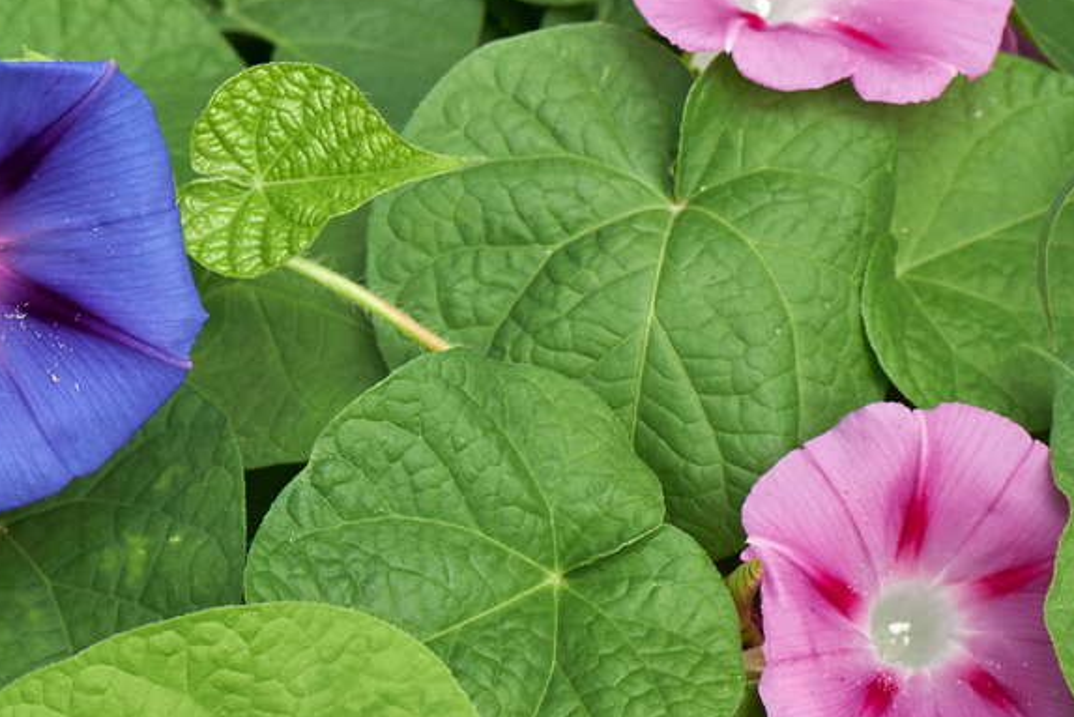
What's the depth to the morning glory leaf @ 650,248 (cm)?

Roughly 23.4 cm from the viewpoint.

